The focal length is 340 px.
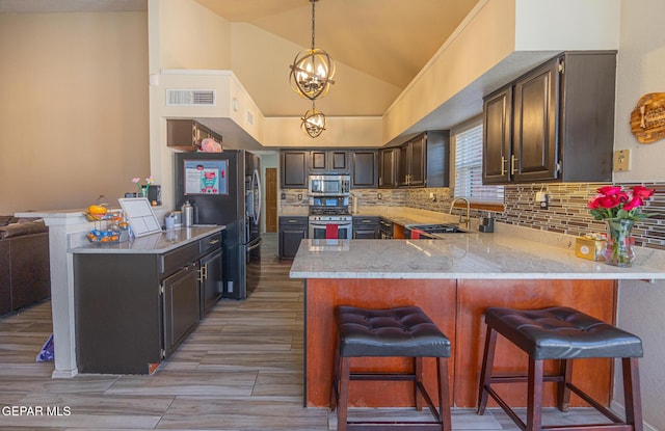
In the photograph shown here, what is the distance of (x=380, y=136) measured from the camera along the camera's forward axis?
5.90 metres

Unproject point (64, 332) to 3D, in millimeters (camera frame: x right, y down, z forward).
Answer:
(-1786, 784, 2256)

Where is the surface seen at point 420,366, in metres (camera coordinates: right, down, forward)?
(0.47, 0.80, 1.80)

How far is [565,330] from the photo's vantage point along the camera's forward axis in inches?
57.7

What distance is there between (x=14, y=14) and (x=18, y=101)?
1.11 m

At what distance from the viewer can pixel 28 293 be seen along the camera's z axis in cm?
353

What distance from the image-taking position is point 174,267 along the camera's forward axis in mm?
2516

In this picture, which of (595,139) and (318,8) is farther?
(318,8)

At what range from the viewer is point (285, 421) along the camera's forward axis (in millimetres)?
1834

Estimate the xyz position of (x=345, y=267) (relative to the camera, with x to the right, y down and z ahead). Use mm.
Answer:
(64, 257, 1674)

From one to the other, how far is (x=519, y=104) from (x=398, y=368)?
1903mm

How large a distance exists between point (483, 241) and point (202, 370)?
2286 mm

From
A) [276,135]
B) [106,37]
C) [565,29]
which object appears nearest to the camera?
[565,29]

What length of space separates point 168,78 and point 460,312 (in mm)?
3464

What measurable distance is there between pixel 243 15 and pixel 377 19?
7.54 ft

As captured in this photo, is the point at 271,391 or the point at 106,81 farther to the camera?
the point at 106,81

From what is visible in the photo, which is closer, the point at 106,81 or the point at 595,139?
the point at 595,139

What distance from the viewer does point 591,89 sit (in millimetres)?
1928

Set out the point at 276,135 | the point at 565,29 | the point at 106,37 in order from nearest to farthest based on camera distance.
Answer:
the point at 565,29 < the point at 106,37 < the point at 276,135

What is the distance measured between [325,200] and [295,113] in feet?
5.55

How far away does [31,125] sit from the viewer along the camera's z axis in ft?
14.5

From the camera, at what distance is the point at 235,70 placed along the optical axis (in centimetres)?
586

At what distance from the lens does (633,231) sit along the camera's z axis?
186 cm
